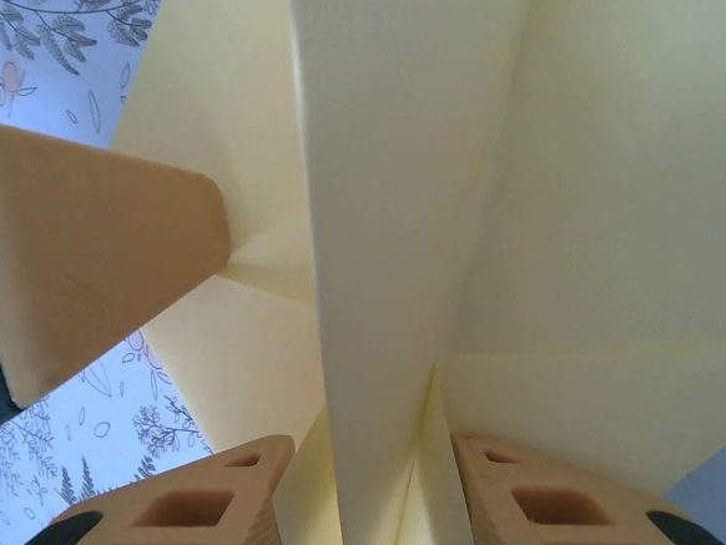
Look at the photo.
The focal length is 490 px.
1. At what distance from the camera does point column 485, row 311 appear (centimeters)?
9.5 cm
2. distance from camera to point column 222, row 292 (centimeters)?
13.3 cm
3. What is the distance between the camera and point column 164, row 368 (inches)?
6.0 in
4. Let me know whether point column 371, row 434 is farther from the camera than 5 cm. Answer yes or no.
Yes
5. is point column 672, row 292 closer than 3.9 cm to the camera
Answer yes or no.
No
